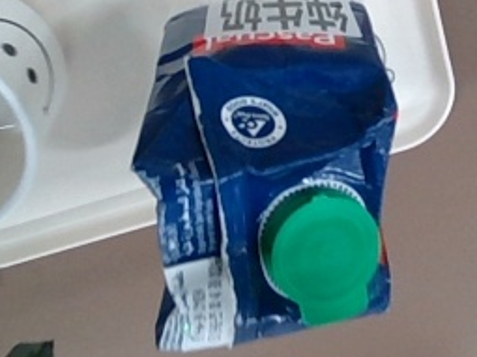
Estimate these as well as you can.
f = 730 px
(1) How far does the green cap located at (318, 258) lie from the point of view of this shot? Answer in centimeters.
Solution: About 18.0 cm from the camera.
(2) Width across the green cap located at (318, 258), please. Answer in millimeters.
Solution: Roughly 29 mm.
